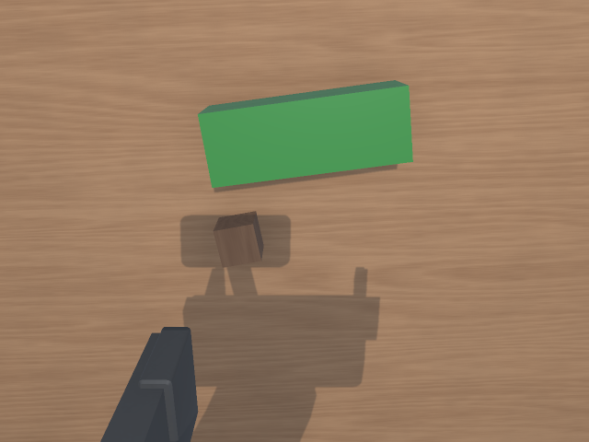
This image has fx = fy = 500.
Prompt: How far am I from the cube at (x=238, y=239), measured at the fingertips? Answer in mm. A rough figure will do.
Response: 309

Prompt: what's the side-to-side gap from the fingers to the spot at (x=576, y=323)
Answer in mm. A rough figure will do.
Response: 242 to the right

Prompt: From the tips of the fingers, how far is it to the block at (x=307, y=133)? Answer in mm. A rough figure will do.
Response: 271

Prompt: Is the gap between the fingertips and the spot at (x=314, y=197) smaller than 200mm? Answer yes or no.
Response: no

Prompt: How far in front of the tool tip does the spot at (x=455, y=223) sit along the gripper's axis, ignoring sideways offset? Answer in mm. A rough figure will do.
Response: 320

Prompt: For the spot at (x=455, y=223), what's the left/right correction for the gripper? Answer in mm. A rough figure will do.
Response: 116 to the right

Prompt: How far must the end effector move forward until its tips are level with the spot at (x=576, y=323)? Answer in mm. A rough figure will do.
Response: 318

